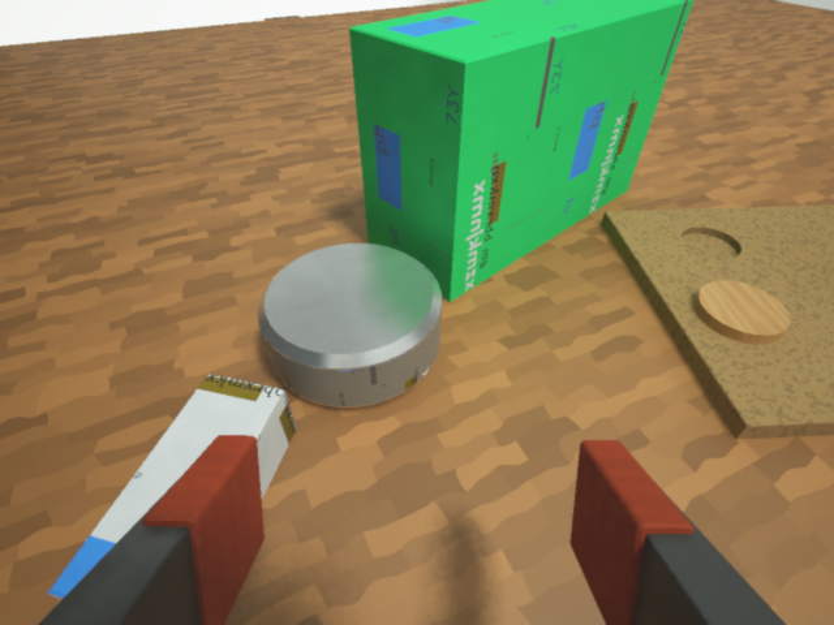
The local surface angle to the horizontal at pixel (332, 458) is 0°.
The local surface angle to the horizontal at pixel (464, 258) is 90°.
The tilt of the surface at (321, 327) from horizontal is 0°.
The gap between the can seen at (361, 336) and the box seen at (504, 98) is 1.4 cm.
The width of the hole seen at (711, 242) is 3.4 cm.
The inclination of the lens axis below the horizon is 44°.
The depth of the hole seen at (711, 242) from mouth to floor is 0.5 cm.
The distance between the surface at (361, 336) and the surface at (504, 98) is 12.0 cm.
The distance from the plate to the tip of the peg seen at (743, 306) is 0.6 cm.
